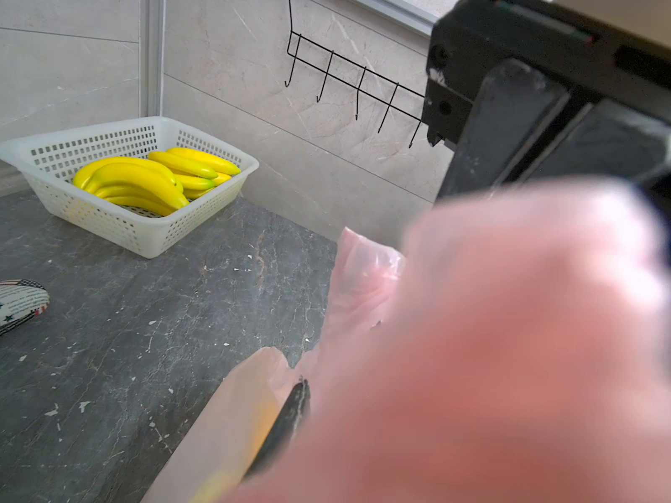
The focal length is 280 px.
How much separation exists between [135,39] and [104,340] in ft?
2.03

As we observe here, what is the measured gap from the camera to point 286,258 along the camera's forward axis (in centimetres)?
61.4

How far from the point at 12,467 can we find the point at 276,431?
1.211ft

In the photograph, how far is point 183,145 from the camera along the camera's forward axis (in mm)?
690

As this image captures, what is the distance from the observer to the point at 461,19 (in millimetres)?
77

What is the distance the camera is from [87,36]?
528 millimetres

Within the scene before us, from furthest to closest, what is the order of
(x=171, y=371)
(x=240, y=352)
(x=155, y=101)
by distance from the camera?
(x=155, y=101) > (x=240, y=352) > (x=171, y=371)

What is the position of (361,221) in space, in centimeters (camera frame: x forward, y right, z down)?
(76.0, 7.1, -7.7)

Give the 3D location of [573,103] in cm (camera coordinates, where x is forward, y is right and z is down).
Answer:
(6.5, 5.7, -3.3)

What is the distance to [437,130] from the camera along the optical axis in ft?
0.38

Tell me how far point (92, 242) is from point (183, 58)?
0.46 m

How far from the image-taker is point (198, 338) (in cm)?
41.3

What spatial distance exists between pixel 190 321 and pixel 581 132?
47.3cm

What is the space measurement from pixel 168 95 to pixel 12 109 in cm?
30.8

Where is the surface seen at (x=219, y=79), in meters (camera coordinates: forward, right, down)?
(0.668, -0.280, -0.390)

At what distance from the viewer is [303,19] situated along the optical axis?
22.56 inches

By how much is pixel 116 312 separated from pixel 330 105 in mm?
549

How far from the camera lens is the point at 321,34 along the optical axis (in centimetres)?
57.8

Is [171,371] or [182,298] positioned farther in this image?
[182,298]

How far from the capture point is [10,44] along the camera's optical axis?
43.4cm

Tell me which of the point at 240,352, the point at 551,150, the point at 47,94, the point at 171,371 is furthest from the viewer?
the point at 47,94

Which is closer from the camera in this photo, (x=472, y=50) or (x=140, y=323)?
(x=472, y=50)

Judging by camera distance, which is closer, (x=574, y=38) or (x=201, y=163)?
(x=574, y=38)
